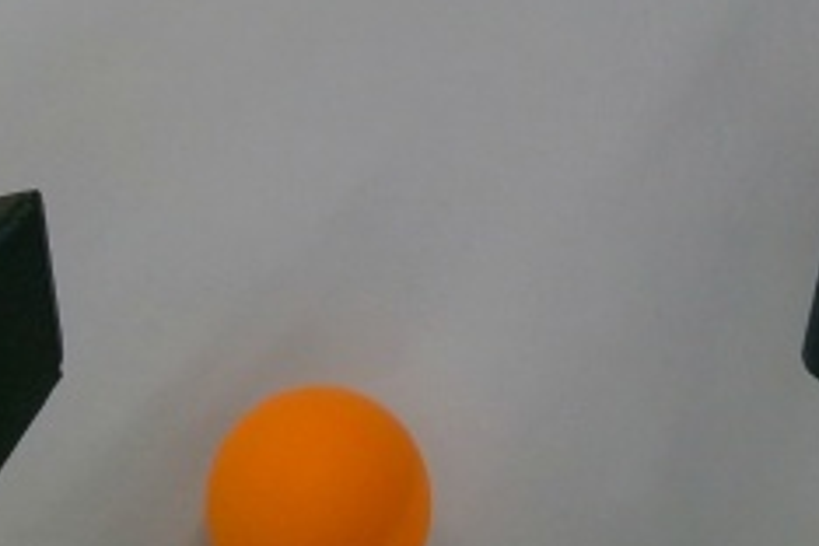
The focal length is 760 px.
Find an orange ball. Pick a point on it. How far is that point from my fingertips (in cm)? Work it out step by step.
Where the fingertips would meet: at (418, 220), depth ≈ 11.2 cm
Orange ball: at (316, 491), depth ≈ 12.3 cm
Ahead = object depth − fingertip depth = 12.3 − 11.2 = 1.1 cm
Right of the fingertips ≈ -1.5 cm
Down from the fingertips ≈ 4.4 cm
Total distance = √(ahead² + right² + down²) = √(1.1² + (-1.5)² + 4.4²) = 4.8 cm
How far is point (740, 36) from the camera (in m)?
0.25
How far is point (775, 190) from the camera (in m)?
0.22
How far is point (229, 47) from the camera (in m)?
0.21
